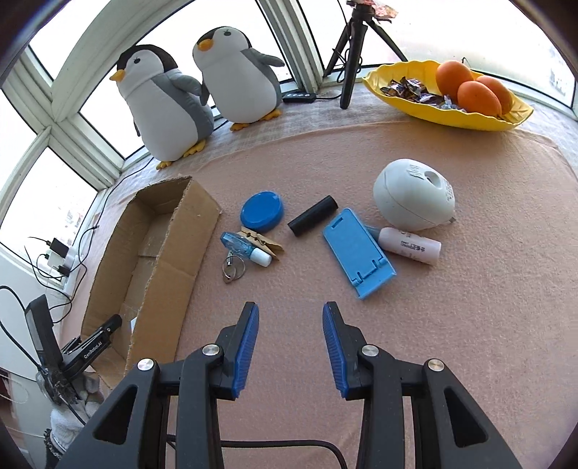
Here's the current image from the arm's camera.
Q1. Along the viewing direction, how far away is point [115, 212], in cm? Roughly is fine.
A1. 45

Q2. Along the viewing direction, how far away is point [225, 332], in cm? Roughly is fine.
A2. 9

Q3. Along the viewing direction, how far away is point [195, 219], in cm? Roughly is fine.
A3. 23

Q4. Along the viewing direction, how far away is point [317, 329], in cm? Roughly is fine.
A4. 18

Q5. Along the viewing direction, how far away is point [279, 59], in cm? Roughly is fine.
A5. 27

Q6. Along the viewing direction, how far away is point [434, 321], in cm? Roughly is fine.
A6. 14

